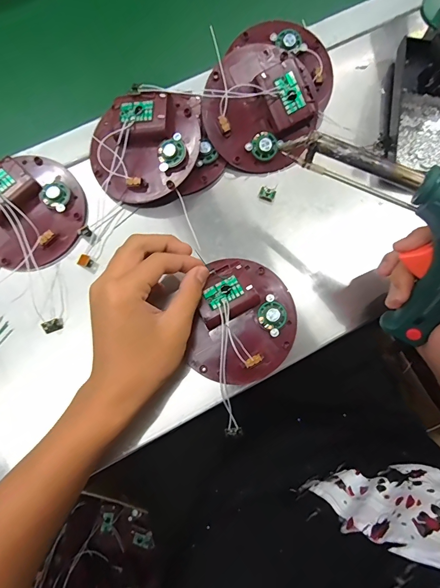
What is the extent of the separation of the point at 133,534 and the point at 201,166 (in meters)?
0.769

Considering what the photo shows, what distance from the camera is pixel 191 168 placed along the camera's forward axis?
0.343 meters

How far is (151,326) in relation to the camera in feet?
0.841

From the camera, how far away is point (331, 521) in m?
0.256

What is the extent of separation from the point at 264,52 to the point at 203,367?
0.329 m

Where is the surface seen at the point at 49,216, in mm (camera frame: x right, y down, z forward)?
(-178, -81, 353)

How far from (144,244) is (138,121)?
0.141 m

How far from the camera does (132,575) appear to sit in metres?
0.722

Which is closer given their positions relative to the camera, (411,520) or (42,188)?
(411,520)

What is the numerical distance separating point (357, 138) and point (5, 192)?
0.475m

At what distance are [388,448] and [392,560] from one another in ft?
0.710

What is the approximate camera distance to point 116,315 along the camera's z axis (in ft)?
0.819

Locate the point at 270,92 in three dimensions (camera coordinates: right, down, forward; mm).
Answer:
(51, -202, 339)

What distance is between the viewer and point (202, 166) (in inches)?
14.25

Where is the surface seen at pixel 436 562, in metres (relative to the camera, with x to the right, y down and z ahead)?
(0.121, 0.150, 0.188)

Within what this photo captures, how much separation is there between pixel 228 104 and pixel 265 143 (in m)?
0.053

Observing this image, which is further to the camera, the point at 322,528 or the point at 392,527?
the point at 322,528

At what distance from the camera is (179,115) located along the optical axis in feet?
1.174

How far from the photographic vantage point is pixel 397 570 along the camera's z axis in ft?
0.648

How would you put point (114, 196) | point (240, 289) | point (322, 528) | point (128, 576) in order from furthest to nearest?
point (128, 576) > point (114, 196) > point (240, 289) > point (322, 528)

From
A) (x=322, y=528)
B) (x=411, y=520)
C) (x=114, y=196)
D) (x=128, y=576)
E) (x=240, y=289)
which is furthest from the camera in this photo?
(x=128, y=576)

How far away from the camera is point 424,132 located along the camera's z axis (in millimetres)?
371
